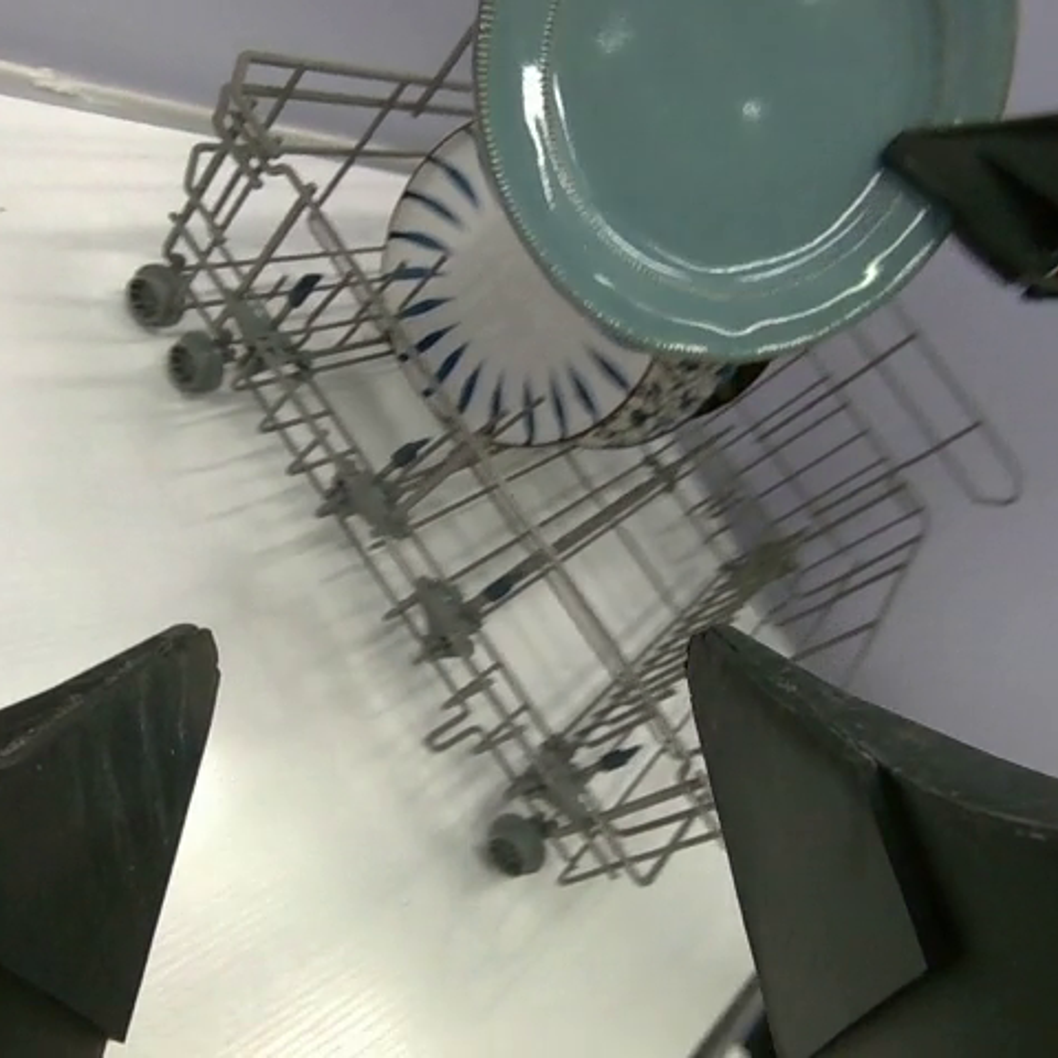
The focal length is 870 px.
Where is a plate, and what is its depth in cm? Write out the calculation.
Pixel: (510, 351)
Opposite edges: (395, 213), (640, 442)
Span in pixels = √((640 - 395)² + (442 - 213)²) = 335 px
Physical span ≈ 23.0 cm
Depth = focal length × physical span / span in pixels = 870 × 23.0 / 335 = 59.7 cm
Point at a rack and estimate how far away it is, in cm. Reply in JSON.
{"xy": [790, 516], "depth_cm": 85.5}
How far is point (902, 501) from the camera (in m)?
0.794
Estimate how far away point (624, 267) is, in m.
0.343
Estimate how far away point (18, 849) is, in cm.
8.7
